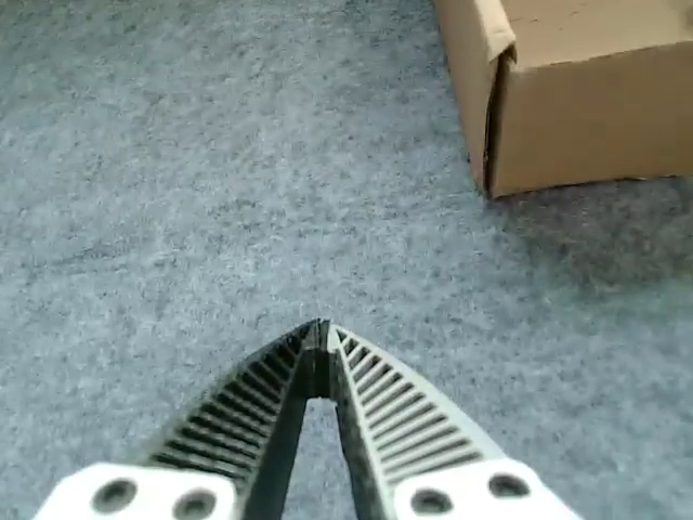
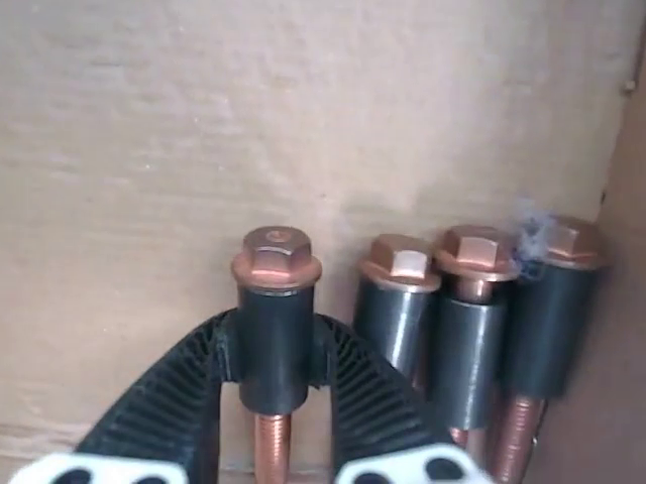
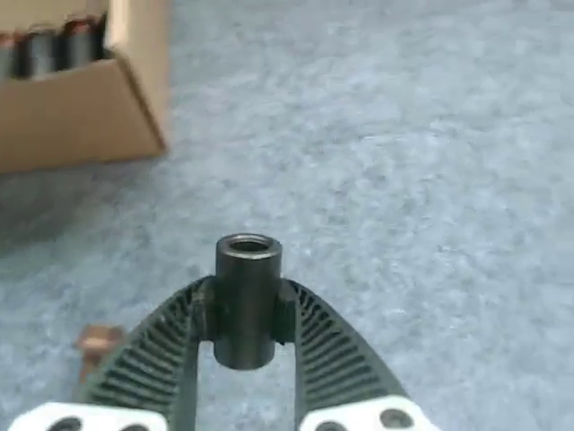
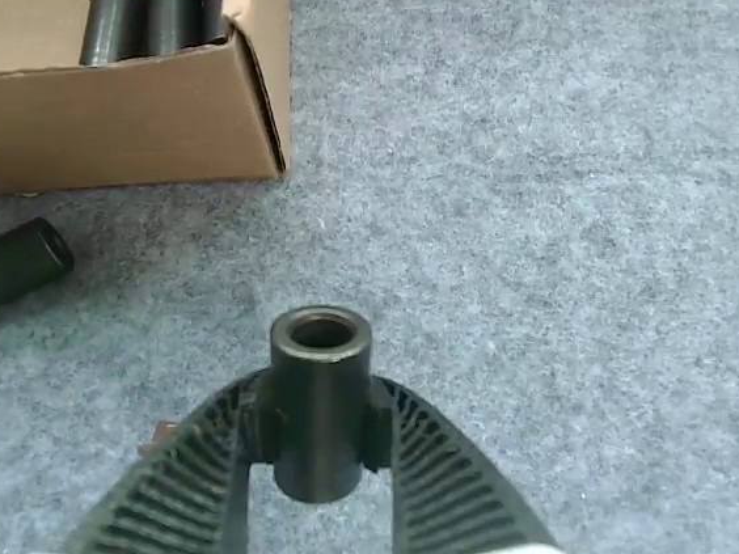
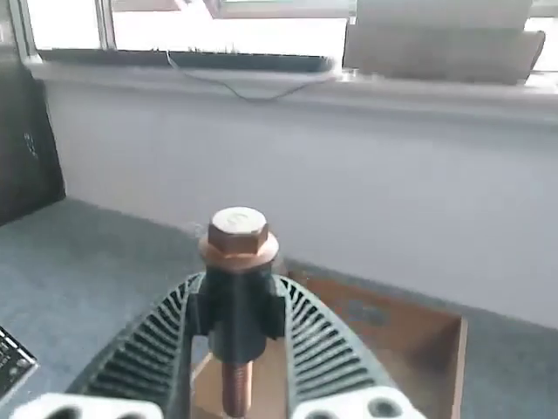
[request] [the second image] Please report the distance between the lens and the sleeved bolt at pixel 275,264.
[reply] 104 millimeters.
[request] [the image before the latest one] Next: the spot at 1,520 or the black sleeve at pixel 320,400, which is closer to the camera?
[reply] The closer one is the black sleeve at pixel 320,400.
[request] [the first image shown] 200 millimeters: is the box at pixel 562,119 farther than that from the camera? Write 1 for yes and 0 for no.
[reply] 0
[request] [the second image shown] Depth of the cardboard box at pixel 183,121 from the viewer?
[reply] Looks like 126 millimeters.
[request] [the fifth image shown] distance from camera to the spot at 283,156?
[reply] Maybe 528 millimeters.
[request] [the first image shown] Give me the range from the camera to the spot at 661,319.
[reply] Looks like 145 millimeters.
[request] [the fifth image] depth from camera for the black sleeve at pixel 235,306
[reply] Depth: 110 millimeters.
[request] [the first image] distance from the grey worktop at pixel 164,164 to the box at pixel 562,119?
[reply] 158 millimeters or so.
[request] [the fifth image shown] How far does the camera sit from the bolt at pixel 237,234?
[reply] Its depth is about 101 millimeters.
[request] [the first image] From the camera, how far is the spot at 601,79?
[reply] 119 millimeters from the camera.
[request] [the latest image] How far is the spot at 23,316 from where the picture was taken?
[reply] Close to 456 millimeters.
